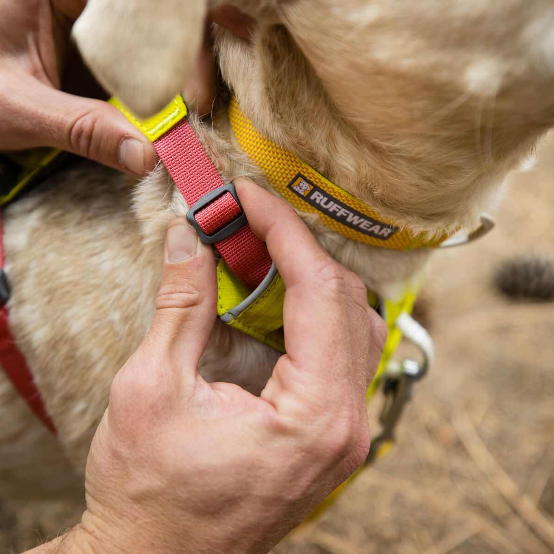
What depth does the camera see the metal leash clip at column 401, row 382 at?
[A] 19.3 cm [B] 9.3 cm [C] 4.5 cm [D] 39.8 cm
D
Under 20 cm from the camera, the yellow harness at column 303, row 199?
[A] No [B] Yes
A
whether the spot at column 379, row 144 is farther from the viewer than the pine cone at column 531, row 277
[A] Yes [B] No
B
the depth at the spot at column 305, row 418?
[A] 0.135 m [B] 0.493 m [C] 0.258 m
C
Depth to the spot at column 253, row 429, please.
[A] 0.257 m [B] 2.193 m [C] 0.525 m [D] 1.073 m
A
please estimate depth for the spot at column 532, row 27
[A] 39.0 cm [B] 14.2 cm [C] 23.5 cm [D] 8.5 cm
C
